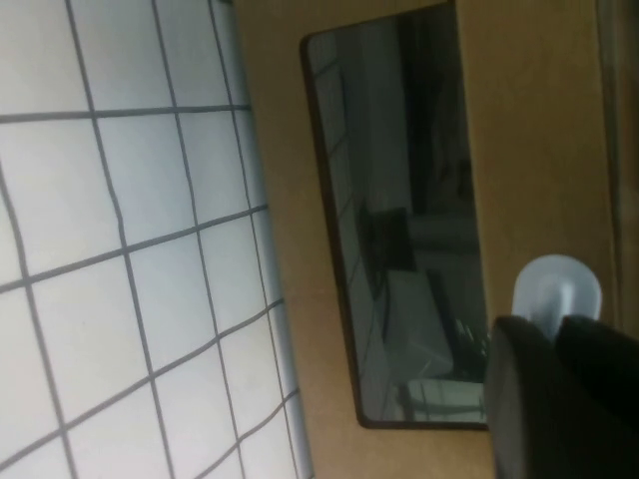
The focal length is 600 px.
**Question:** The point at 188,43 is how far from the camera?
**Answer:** ~0.254 metres.

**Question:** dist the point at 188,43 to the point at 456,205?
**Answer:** ~0.131 metres.

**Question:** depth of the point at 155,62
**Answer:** ~0.236 metres.

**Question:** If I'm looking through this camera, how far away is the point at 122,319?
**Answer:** ~0.212 metres.

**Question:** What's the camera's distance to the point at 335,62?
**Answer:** ~0.260 metres.

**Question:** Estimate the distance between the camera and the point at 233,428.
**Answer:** ~0.260 metres.

